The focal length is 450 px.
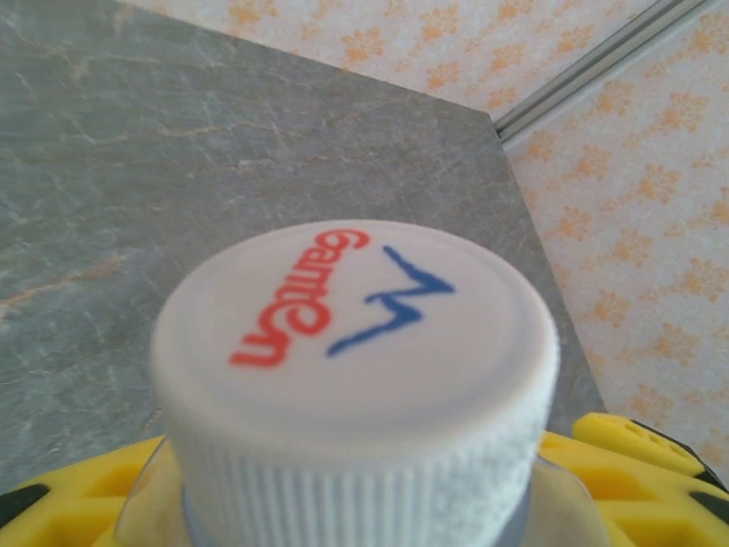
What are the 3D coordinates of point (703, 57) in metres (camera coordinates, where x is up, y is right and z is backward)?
(0.274, 0.435, -0.561)

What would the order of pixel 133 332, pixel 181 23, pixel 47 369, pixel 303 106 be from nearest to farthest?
pixel 47 369
pixel 133 332
pixel 181 23
pixel 303 106

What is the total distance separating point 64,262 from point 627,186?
68.3 cm

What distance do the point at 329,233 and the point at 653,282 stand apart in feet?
2.22

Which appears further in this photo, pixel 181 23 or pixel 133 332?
pixel 181 23

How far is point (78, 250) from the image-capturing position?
0.29 meters

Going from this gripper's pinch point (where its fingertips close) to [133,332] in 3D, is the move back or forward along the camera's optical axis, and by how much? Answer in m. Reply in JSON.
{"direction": "forward", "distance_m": 0.203}

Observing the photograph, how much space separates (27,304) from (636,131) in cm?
72.3

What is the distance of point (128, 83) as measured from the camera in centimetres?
36.1

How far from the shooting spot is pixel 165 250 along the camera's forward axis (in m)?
0.33

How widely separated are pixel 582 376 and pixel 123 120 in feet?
2.02

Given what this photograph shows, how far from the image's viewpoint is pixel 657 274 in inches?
24.03

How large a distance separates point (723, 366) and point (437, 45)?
0.54m

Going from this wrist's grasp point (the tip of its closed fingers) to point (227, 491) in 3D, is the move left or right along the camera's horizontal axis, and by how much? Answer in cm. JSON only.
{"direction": "left", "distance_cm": 1.6}

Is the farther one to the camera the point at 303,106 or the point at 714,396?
the point at 714,396

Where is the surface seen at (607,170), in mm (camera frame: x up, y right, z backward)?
(154, 367, -657)

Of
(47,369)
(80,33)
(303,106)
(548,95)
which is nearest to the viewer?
(47,369)

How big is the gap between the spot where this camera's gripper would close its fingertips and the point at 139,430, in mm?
239

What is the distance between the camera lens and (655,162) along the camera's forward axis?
608 mm

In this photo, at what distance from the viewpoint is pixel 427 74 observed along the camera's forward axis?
601 mm

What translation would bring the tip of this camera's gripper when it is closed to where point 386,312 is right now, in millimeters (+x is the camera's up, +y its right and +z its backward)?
(29, 3, 32)

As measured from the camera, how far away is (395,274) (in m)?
0.07

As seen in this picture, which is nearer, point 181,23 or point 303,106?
point 181,23

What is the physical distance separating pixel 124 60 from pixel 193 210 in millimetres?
140

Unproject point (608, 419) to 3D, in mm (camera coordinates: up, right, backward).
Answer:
(-81, 140, -248)

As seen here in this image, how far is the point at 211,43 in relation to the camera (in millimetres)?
430

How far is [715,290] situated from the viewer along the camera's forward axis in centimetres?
56.1
